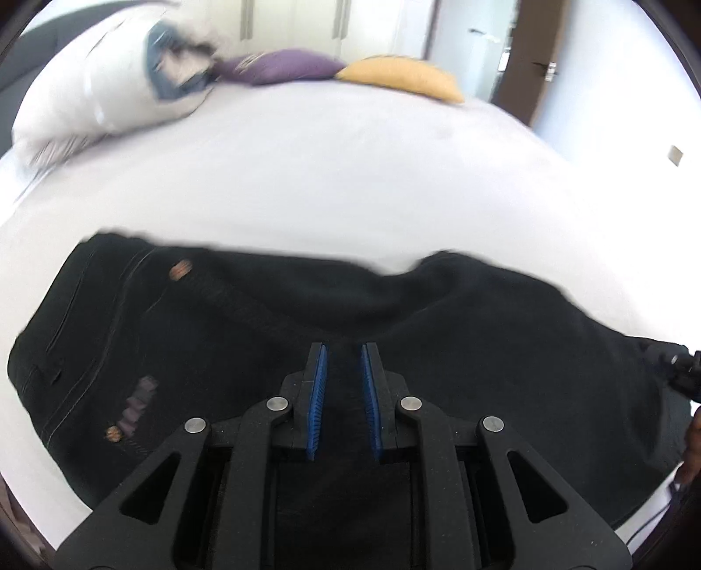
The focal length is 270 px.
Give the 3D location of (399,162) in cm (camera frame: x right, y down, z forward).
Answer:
(8.4, -19.0, 37.2)

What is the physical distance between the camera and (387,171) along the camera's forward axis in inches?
13.88

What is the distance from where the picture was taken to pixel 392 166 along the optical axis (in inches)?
14.28

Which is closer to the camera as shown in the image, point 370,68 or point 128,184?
point 128,184

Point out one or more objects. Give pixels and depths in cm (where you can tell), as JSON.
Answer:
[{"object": "purple cushion", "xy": [280, 65], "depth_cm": 69.5}, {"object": "copper button", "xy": [180, 268]}, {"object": "rivet", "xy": [113, 433]}, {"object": "yellow cushion", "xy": [403, 79], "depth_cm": 77.3}, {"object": "white bed", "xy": [350, 184], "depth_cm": 32.0}, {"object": "white pillow", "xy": [101, 88]}]

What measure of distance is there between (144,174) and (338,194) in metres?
0.33

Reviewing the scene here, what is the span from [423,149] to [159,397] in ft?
1.62

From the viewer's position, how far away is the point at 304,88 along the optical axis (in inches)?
26.69

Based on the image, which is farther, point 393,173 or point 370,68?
point 370,68

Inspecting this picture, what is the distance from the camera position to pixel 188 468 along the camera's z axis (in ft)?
0.15

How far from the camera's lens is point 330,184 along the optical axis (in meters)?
0.32

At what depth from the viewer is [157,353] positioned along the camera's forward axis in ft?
0.43

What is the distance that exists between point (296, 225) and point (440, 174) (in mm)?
242

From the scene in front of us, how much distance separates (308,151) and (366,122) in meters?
0.20

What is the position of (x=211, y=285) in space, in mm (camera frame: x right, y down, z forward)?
(-83, -2, 156)

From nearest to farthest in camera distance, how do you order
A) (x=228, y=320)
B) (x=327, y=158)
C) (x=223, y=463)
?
(x=223, y=463)
(x=228, y=320)
(x=327, y=158)

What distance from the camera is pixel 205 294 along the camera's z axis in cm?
15.3

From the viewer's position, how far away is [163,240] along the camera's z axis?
0.797ft
